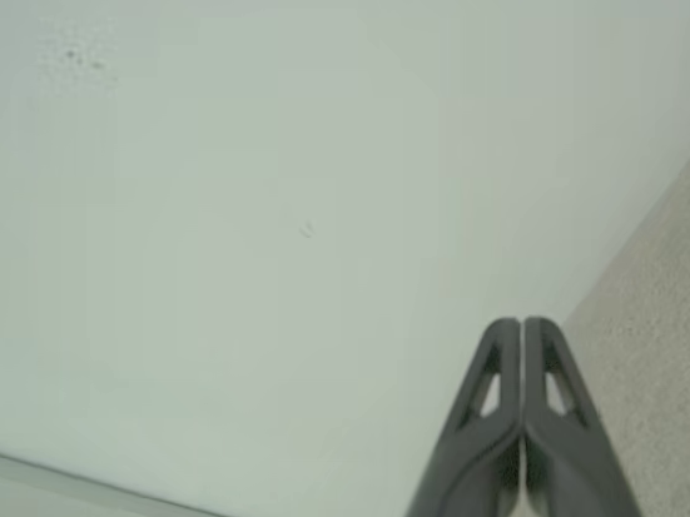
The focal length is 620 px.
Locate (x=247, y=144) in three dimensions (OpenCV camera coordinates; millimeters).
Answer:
(-96, -118, 696)

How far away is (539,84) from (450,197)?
0.500ft

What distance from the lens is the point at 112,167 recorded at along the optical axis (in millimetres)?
760

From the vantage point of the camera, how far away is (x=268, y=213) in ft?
2.414

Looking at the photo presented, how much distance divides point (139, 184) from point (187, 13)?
20.8cm

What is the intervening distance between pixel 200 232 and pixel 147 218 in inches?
2.41

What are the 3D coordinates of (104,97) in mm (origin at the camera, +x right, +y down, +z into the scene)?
(-234, -162, 712)

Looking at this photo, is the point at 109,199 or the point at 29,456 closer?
the point at 109,199

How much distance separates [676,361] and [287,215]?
0.511 m

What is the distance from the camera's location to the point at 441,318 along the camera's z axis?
29.64 inches

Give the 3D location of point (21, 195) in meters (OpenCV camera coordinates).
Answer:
(-0.357, -0.069, 0.817)

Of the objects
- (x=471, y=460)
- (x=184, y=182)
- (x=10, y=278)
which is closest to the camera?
(x=471, y=460)

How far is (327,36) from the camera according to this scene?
0.608 meters

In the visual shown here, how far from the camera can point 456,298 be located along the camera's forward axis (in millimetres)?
729

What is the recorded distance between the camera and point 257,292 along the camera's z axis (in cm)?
80.7

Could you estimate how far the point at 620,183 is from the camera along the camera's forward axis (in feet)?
1.942

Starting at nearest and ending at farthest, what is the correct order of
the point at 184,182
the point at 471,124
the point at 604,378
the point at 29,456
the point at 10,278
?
1. the point at 604,378
2. the point at 471,124
3. the point at 184,182
4. the point at 10,278
5. the point at 29,456

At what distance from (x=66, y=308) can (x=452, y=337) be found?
504 mm

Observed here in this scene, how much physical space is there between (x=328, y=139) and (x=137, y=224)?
269 millimetres

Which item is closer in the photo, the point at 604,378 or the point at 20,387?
the point at 604,378

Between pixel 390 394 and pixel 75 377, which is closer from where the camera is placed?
pixel 390 394

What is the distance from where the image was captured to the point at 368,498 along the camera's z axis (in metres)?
1.004

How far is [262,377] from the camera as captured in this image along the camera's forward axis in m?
0.894
